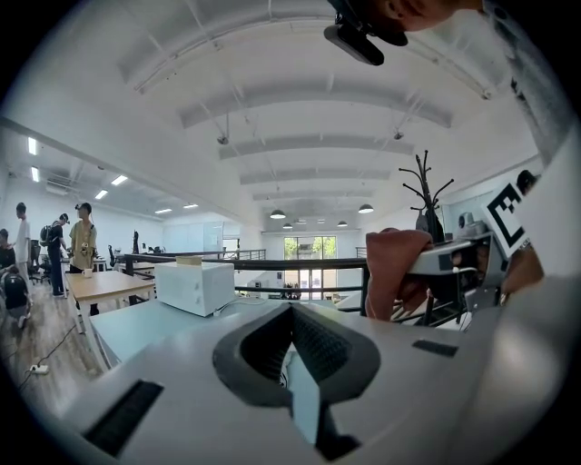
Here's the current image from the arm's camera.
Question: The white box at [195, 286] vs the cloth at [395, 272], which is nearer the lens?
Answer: cloth

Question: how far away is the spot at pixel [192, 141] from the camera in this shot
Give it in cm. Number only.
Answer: 229

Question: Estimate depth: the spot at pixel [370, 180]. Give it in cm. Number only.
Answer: 415

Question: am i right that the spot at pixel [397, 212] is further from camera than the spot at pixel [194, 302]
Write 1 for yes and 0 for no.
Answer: 1

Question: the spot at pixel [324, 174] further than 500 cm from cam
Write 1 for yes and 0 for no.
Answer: 0

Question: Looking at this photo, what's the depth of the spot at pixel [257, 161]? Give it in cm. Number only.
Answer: 365

